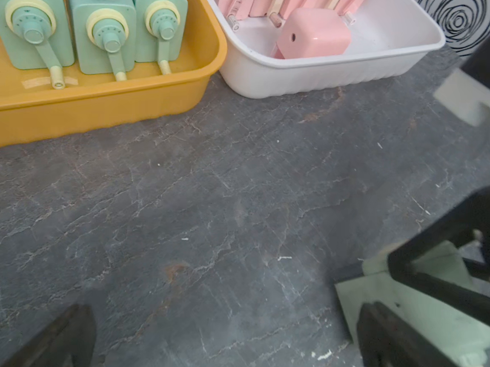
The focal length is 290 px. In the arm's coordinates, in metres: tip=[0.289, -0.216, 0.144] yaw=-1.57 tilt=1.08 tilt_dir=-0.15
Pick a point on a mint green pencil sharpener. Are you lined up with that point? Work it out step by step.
Mint green pencil sharpener: at (101, 4)
Where the gripper would land if lowered vertically: (173, 339)
Offset right in the image: about -0.093 m
Offset up in the image: about 0.223 m
Image right, in the arm's axes = (cos(yaw), sin(yaw)) = (cos(-1.57), sin(-1.57)) = (0.001, -1.000)
Image up, in the arm's axes = (-sin(yaw), cos(yaw)) = (1.000, 0.001)
Move = offset right * image right + offset up * image up = -0.093 * (0.001, -1.000) + 0.223 * (1.000, 0.001) = (0.223, 0.093) m
Goal = tip + move = (0.289, -0.216) + (0.223, 0.093) = (0.512, -0.123) m
Distance to move = sqrt(0.223^2 + 0.093^2) = 0.242 m
Lined up (within 0.02 m)? 0.242 >= 0.02, so no
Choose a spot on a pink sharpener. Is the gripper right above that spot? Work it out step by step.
Pink sharpener: at (316, 35)
Where the gripper would land if lowered vertically: (173, 339)
Offset right in the image: about 0.120 m
Offset up in the image: about 0.263 m
Image right, in the arm's axes = (cos(yaw), sin(yaw)) = (cos(-1.57), sin(-1.57)) = (0.001, -1.000)
Image up, in the arm's axes = (-sin(yaw), cos(yaw)) = (1.000, 0.001)
Move = offset right * image right + offset up * image up = 0.120 * (0.001, -1.000) + 0.263 * (1.000, 0.001) = (0.263, -0.120) m
Goal = tip + move = (0.289, -0.216) + (0.263, -0.120) = (0.552, -0.336) m
Distance to move = sqrt(0.263^2 + (-0.120)^2) = 0.289 m
Lined up (within 0.02 m)? 0.289 >= 0.02, so no
